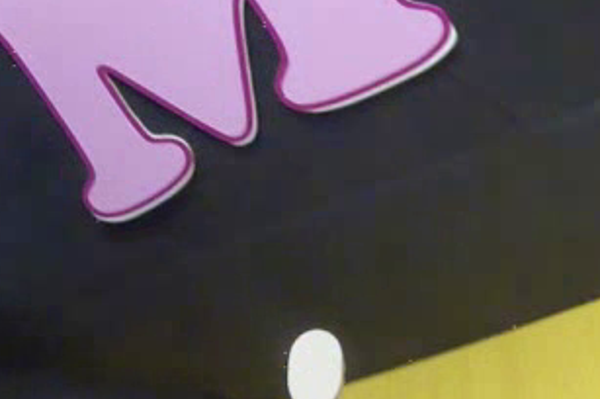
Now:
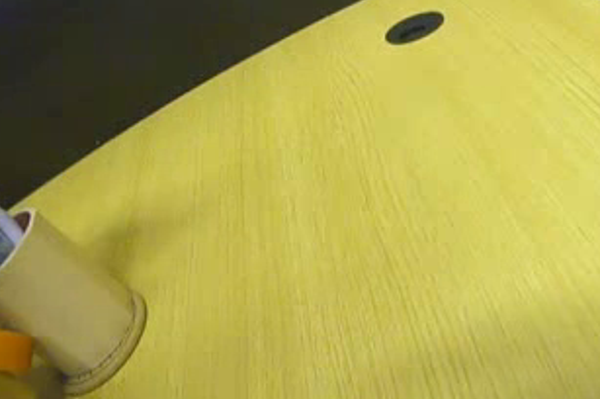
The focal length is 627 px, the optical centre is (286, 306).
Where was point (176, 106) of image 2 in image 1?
[555, 325]
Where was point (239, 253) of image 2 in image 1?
out of view
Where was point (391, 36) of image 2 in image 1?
out of view
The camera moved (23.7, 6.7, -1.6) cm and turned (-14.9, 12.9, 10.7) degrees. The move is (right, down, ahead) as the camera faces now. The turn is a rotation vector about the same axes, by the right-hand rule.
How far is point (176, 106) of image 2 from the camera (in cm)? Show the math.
In image 1: (555, 325)
Lens distortion: too large to triangulate
Depth by eye ≈ 63.5 cm
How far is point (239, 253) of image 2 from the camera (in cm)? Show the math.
In image 1: out of view, so can't triangulate
Depth by eye ≈ 40.1 cm
